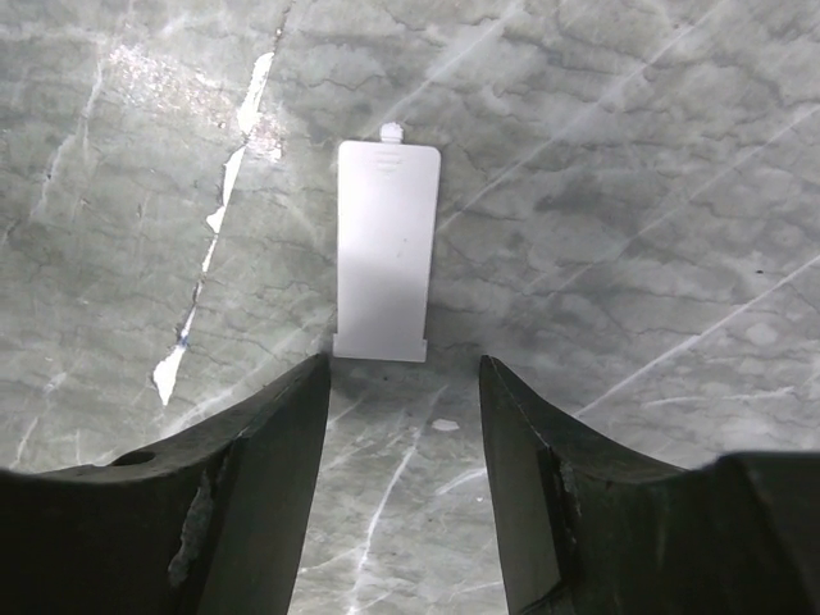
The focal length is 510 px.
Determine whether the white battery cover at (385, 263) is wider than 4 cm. no
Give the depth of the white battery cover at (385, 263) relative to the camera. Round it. The camera is 13 cm from the white battery cover at (385, 263).
